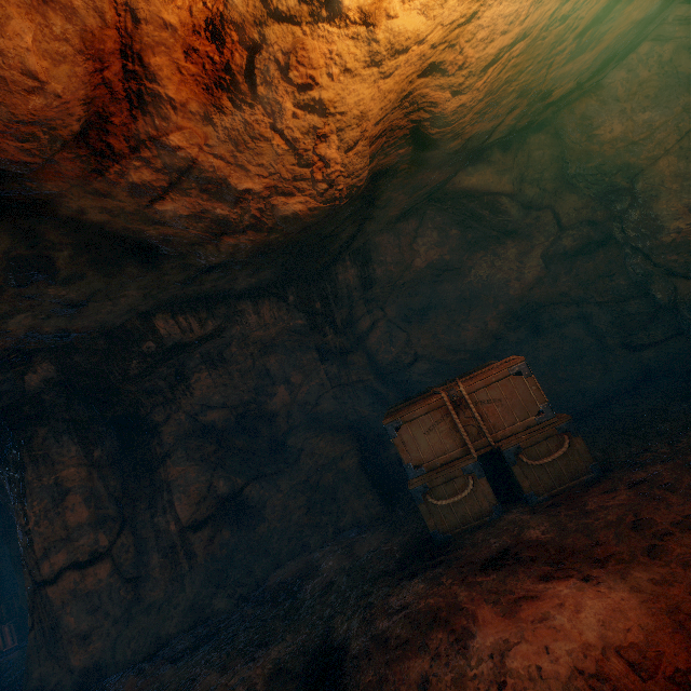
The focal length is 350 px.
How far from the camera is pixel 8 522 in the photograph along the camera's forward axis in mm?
9289

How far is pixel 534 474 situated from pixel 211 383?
633 cm

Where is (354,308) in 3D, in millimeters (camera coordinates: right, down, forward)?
(229, -929, 8617)

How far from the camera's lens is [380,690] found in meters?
2.67

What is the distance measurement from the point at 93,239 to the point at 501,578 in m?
5.63

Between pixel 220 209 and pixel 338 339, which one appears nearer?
pixel 220 209

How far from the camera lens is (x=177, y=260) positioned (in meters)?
4.98

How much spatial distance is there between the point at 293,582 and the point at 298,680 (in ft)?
7.76

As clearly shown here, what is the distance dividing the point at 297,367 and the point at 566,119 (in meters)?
7.14

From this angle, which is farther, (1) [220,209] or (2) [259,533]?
(2) [259,533]

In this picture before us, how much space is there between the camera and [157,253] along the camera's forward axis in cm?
468

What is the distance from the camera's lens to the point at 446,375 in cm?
855

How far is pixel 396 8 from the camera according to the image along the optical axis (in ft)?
8.34

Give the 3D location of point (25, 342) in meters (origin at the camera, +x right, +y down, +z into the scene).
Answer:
(-5.05, -0.04, 5.45)

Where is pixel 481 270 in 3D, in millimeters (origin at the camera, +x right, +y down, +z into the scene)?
(3110, -1722, 7930)

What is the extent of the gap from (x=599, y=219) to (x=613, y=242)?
1.78 feet

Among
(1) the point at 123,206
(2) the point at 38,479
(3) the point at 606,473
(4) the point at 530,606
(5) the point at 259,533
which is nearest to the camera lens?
(4) the point at 530,606

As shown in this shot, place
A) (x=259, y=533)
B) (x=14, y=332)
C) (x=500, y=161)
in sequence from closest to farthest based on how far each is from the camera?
(x=14, y=332) → (x=500, y=161) → (x=259, y=533)

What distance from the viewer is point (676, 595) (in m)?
2.37

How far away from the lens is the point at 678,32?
477cm

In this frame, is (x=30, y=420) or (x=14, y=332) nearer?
(x=14, y=332)

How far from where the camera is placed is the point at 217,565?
646 cm

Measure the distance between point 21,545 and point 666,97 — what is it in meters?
12.1
